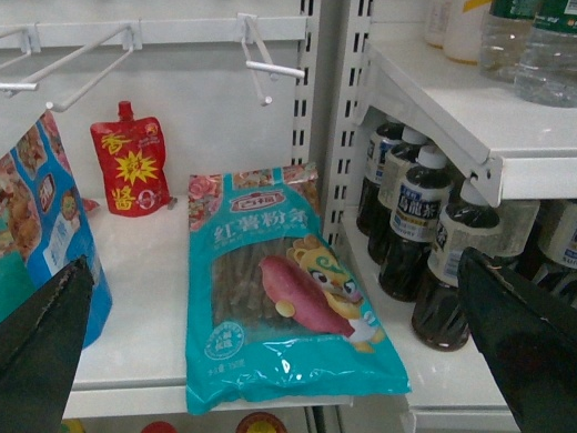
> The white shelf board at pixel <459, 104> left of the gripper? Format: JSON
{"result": false}
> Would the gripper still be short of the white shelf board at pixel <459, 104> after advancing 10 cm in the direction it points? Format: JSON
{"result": true}
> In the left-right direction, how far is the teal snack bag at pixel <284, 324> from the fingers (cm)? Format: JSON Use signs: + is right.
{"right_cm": 4.5}
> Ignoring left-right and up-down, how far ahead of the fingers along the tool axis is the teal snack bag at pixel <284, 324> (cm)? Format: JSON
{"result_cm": 22.4}
